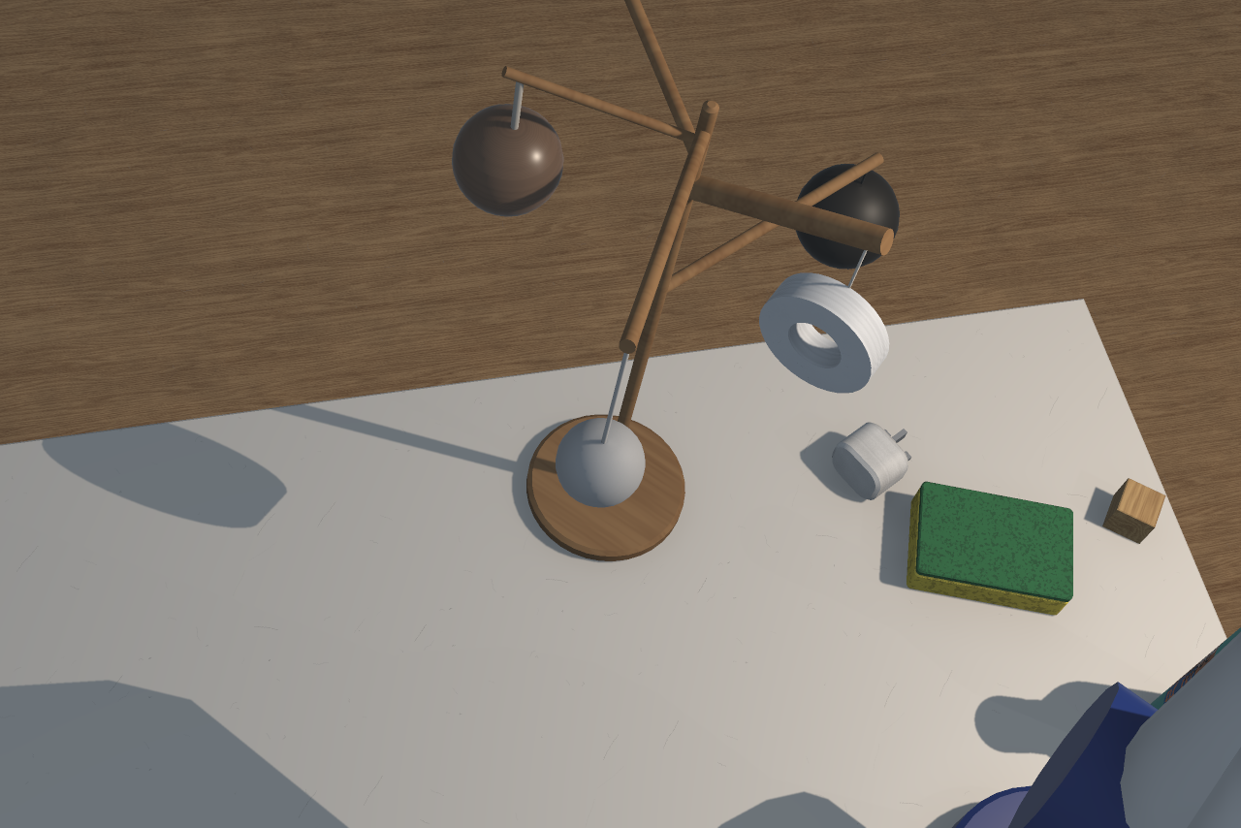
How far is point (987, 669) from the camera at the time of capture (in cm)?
116.5

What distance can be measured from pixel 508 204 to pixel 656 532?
14.88 inches

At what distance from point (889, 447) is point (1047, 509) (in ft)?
0.394

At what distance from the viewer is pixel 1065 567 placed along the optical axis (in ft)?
3.861

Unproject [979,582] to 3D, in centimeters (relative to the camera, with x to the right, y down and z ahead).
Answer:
(24.6, 11.5, 116.3)

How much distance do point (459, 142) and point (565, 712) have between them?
42.4cm

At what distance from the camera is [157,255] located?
89.79 inches

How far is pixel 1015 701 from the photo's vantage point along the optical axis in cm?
115.6

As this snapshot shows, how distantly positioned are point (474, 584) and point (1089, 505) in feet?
1.487

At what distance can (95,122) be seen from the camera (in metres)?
2.373

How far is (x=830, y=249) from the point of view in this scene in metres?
1.061

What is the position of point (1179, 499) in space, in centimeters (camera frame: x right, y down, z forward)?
(75.9, 11.7, 230.6)

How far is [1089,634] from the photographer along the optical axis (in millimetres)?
1188

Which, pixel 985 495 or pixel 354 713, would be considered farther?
pixel 985 495

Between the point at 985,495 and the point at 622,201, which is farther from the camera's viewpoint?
the point at 622,201

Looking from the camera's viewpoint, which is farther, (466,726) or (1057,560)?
(1057,560)

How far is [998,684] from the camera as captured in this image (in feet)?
3.807

